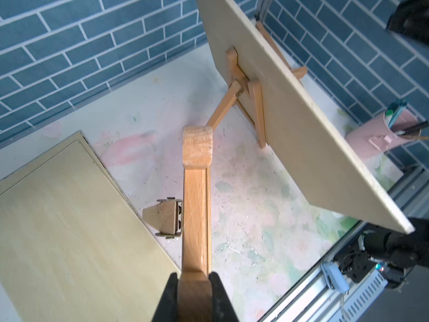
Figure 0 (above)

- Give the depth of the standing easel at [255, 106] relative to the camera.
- 35 cm
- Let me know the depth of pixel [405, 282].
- 50 cm
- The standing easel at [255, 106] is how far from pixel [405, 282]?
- 58 cm
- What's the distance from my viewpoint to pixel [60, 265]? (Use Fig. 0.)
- 36 cm
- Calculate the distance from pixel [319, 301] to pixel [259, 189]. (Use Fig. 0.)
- 28 cm
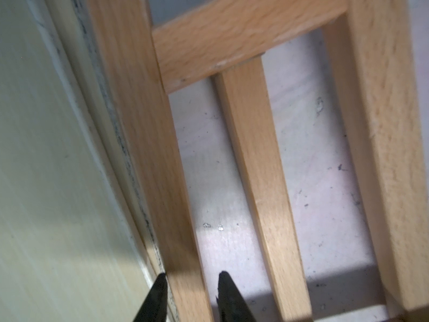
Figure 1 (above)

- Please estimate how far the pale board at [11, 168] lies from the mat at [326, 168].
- 17 cm
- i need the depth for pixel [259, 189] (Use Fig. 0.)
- 52 cm
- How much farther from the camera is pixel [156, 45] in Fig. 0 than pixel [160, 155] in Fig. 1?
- 50 cm
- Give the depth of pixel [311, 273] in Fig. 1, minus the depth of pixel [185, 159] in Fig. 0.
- 4 cm
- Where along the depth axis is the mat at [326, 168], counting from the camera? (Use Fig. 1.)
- 11 cm
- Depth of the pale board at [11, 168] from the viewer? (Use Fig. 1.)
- 8 cm
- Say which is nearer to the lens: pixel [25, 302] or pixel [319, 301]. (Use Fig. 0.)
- pixel [25, 302]
